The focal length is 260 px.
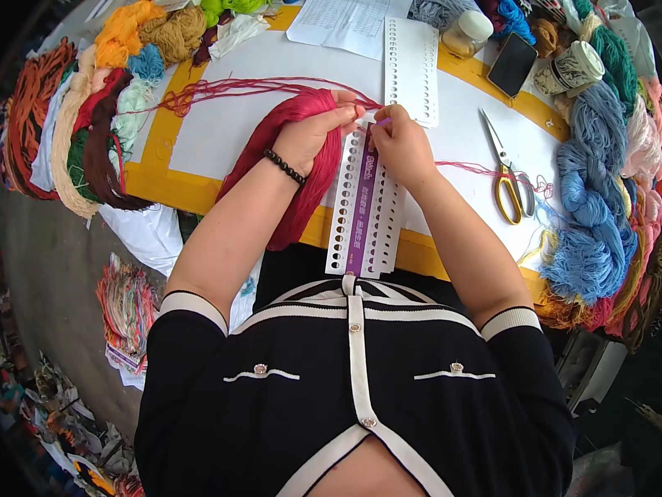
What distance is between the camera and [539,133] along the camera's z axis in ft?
1.219

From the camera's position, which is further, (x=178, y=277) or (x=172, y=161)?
(x=172, y=161)

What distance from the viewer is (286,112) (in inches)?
10.97

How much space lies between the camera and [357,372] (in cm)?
21.6

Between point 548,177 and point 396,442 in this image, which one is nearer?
point 396,442

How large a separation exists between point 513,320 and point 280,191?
32.6 centimetres

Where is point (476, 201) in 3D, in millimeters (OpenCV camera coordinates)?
(253, -83, 391)

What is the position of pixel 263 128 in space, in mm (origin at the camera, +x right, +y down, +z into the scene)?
(-93, -161, 313)

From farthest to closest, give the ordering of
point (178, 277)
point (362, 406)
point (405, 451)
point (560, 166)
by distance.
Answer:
point (560, 166), point (178, 277), point (362, 406), point (405, 451)

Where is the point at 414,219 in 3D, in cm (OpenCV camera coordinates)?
(13.3, -4.7, 39.8)

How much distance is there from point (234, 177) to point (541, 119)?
62.5 cm

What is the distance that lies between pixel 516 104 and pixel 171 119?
695 mm

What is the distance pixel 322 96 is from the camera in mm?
294

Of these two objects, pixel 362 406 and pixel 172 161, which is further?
pixel 172 161

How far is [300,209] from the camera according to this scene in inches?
13.95

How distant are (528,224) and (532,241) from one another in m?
0.037

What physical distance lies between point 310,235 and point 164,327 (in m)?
0.256

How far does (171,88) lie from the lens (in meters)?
0.384

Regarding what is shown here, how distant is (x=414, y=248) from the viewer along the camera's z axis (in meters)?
0.401

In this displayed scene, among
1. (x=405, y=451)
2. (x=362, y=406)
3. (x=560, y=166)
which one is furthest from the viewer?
(x=560, y=166)

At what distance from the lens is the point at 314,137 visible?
291mm

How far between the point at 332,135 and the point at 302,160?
0.054m

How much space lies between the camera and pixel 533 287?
40.4 centimetres
